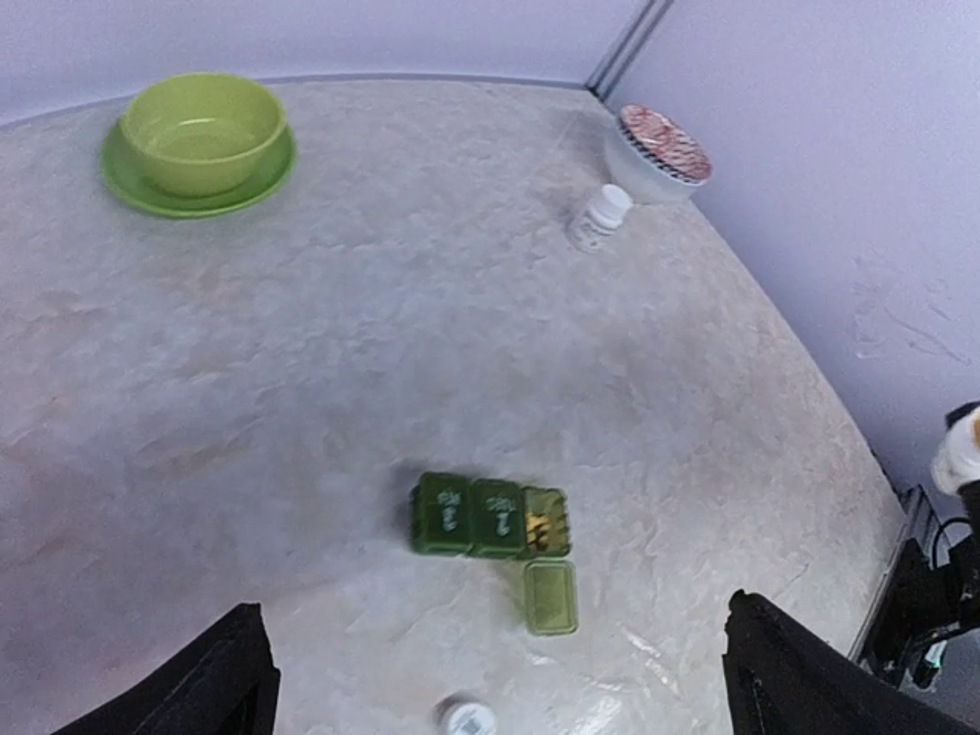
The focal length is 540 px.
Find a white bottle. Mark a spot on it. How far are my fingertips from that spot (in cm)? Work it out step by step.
Where the fingertips would meet: at (498, 635), depth: about 9.4 cm
White bottle: at (607, 207), depth: about 43.3 cm
Forward = object depth - fingertip depth = 43.3 - 9.4 = 33.9 cm
Right of the fingertips: about 9.5 cm
Down from the fingertips: about -18.5 cm
Straight-line distance = sqrt(forward^2 + right^2 + down^2) = sqrt(33.9^2 + 9.5^2 + (-18.5)^2) = 39.8 cm
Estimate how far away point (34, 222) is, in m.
0.26
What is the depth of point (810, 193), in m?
0.58
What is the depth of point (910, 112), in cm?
44.2
